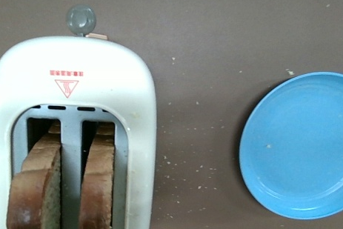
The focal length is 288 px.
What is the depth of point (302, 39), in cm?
36.8
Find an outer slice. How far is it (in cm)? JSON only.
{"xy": [33, 197], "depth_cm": 16.9}
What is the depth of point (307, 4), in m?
0.359
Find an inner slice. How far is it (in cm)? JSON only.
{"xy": [95, 208], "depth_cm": 16.7}
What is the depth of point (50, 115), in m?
0.216
